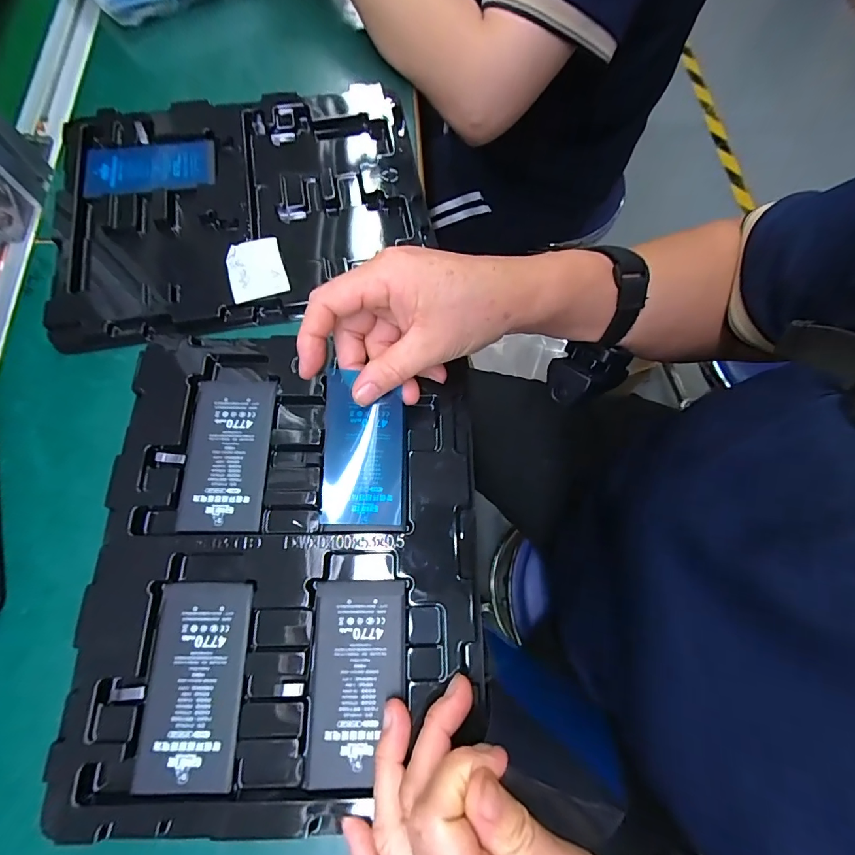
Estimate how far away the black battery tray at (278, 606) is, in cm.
25.3
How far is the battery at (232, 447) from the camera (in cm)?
27.0
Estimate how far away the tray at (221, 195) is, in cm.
32.9
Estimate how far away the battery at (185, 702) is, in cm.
23.0
